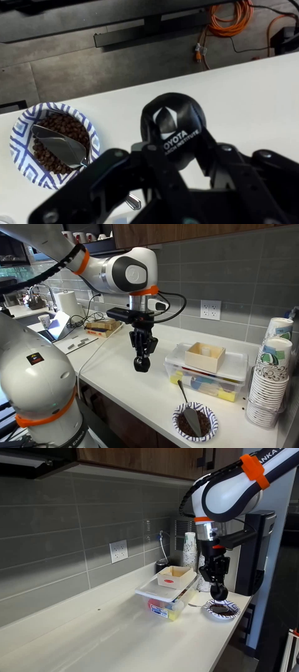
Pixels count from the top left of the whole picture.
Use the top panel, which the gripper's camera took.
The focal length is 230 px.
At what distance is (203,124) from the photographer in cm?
16.0

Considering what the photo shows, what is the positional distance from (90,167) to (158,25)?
1122 mm

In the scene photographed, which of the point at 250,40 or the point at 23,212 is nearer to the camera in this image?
the point at 23,212

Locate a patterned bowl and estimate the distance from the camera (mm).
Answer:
(18, 155), 368 mm

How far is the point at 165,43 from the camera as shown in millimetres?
1219

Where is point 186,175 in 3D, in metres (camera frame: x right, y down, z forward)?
(0.066, 0.115, 0.416)

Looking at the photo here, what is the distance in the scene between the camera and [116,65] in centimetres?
123.1

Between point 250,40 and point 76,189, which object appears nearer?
point 76,189

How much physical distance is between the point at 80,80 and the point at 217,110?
3.256 feet

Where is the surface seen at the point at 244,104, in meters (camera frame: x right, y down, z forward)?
(0.160, -0.012, 0.400)

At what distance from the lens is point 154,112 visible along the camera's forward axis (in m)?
0.160

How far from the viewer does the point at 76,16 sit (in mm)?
374

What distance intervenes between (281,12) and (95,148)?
1.273 meters

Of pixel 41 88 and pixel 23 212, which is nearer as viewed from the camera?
pixel 23 212

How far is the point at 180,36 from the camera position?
47.88 inches

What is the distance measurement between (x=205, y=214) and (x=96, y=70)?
1220 mm

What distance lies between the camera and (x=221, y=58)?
1.243m

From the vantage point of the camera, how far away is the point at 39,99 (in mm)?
1252
